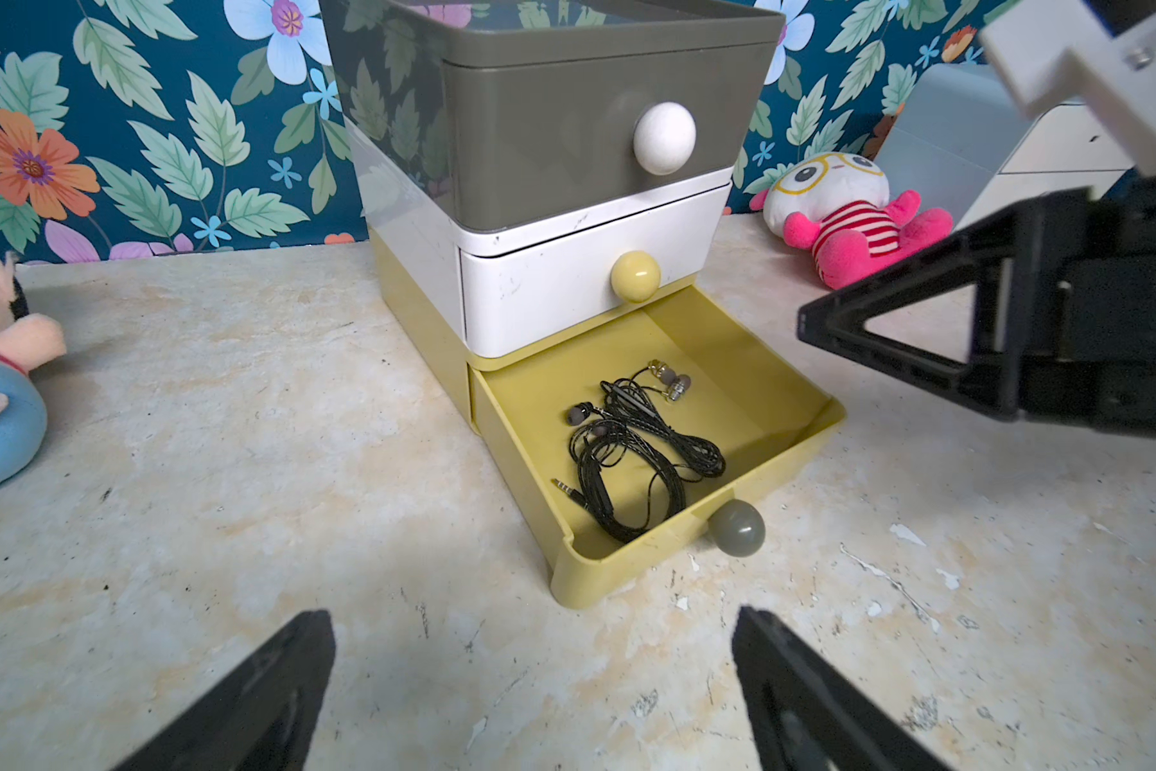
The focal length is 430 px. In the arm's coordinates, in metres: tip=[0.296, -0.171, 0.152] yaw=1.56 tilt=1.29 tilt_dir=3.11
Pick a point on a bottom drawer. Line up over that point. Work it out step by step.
Bottom drawer: at (752, 405)
Where the gripper would land: (519, 754)
Error right in the image ≈ 0.165 m
Error up in the image ≈ 0.187 m
Image right, in the arm's axes = (cos(yaw), sin(yaw)) = (cos(1.56), sin(1.56)) = (0.011, 1.000)
Image up, in the arm's axes = (-sin(yaw), cos(yaw)) = (-1.000, 0.011)
Move = error right * image right + error up * image up = 0.165 * (0.011, 1.000) + 0.187 * (-1.000, 0.011) = (-0.185, 0.167) m
New position = tip + move = (0.296, -0.171) + (-0.185, 0.167) = (0.111, -0.004) m
Length of the move = sqrt((-0.185)^2 + 0.167^2) = 0.249 m
Already lined up (within 0.02 m)? 0.249 >= 0.02, so no
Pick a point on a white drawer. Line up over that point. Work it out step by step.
White drawer: at (534, 290)
Where the gripper would land: (519, 754)
Error right in the image ≈ -0.002 m
Error up in the image ≈ 0.168 m
Image right, in the arm's axes = (cos(yaw), sin(yaw)) = (cos(1.56), sin(1.56)) = (0.011, 1.000)
Image up, in the arm's axes = (-sin(yaw), cos(yaw)) = (-1.000, 0.011)
Move = error right * image right + error up * image up = -0.002 * (0.011, 1.000) + 0.168 * (-1.000, 0.011) = (-0.168, 0.000) m
New position = tip + move = (0.296, -0.171) + (-0.168, 0.000) = (0.128, -0.171) m
Length of the move = sqrt((-0.168)^2 + 0.000^2) = 0.168 m
Already lined up (within 0.02 m)? 0.168 >= 0.02, so no
